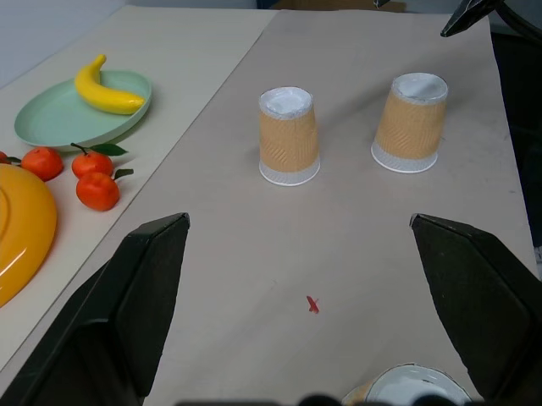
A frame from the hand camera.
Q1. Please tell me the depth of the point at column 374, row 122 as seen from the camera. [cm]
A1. 41.9 centimeters

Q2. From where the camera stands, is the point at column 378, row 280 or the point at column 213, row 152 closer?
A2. the point at column 378, row 280

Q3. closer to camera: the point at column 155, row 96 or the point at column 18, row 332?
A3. the point at column 18, row 332

